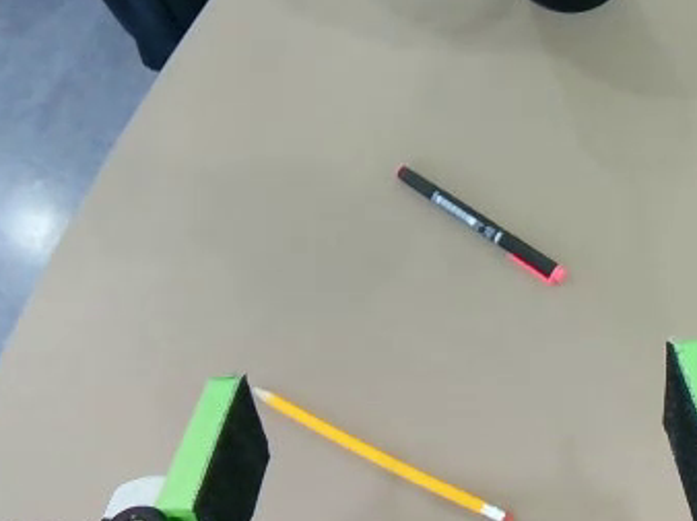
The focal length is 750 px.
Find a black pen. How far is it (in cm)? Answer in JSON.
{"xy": [533, 258], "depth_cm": 47.6}
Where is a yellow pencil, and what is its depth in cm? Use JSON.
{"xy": [417, 474], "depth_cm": 42.8}
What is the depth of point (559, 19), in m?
0.560
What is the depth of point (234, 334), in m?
0.487
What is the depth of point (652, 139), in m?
0.509
